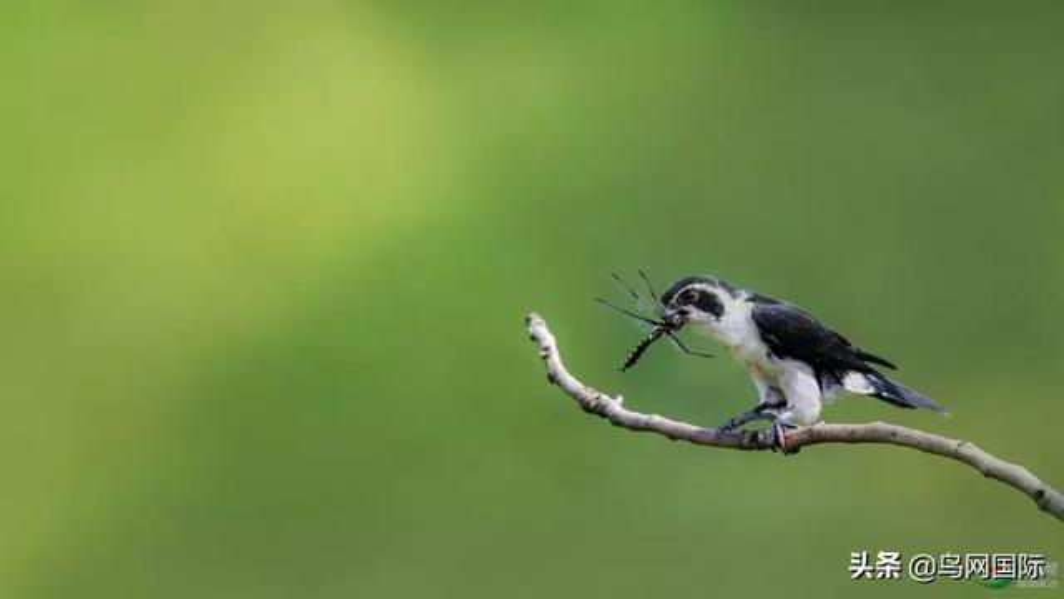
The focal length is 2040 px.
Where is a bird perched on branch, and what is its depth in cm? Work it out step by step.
Location: (778, 353)
Opposite edges: (662, 300), (945, 413)
Apparent size = √((945 − 662)² + (413 − 300)²) = 305 px
Actual size ≈ 16.8 cm
Distance = focal length × actual size / apparent size = 2040 × 16.8 / 305 = 112.4 cm
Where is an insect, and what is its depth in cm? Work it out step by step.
Location: (652, 323)
Opposite edges: (614, 273), (689, 355)
Apparent size = √((689 − 614)² + (355 − 273)²) = 111 px
Actual size ≈ 6.0 cm
Distance = focal length × actual size / apparent size = 2040 × 6.0 / 111 = 110.3 cm
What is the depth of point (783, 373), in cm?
112.8
